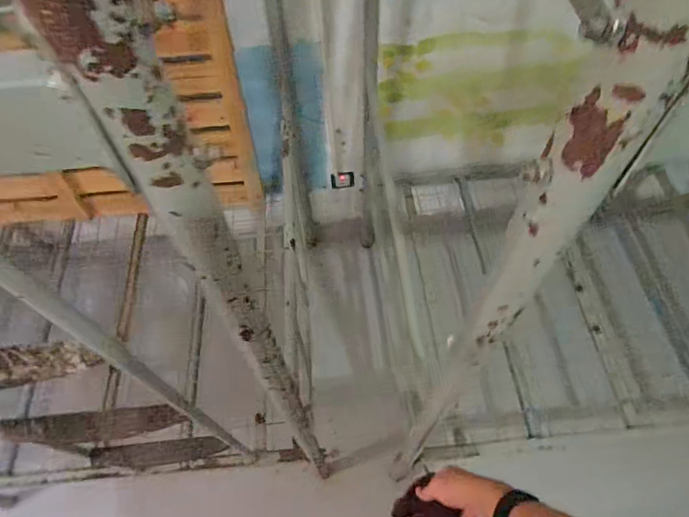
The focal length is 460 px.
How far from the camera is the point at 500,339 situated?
129.9 cm

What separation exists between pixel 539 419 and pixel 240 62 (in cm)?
119.9

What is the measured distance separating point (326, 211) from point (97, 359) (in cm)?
136.3

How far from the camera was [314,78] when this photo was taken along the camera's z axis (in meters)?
1.298

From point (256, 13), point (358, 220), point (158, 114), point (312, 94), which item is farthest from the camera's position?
point (358, 220)

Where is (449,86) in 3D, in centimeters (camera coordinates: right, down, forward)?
(31.3, -51.2, 137.3)

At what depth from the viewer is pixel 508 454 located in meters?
1.193

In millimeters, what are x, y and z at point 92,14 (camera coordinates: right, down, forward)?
(-89, -86, 160)

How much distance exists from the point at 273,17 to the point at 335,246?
35.84 inches

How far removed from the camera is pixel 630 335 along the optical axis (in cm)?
133.1

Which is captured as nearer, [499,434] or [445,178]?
[499,434]

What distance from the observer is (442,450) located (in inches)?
47.86

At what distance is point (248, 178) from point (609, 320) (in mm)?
1171

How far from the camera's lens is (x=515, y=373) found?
4.157 ft

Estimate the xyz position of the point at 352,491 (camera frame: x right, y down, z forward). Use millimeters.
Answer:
(24, 780, 1538)

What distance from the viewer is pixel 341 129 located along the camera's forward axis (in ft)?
4.817

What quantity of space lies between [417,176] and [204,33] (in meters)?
0.835

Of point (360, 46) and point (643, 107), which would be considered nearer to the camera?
point (643, 107)

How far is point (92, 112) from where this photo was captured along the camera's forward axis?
19.4 centimetres

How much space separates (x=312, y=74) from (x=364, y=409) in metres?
1.108

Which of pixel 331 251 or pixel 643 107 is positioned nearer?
pixel 643 107

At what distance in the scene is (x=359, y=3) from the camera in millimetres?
1107

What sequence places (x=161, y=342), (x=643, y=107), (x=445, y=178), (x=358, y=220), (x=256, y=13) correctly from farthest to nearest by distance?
(x=358, y=220)
(x=445, y=178)
(x=161, y=342)
(x=256, y=13)
(x=643, y=107)
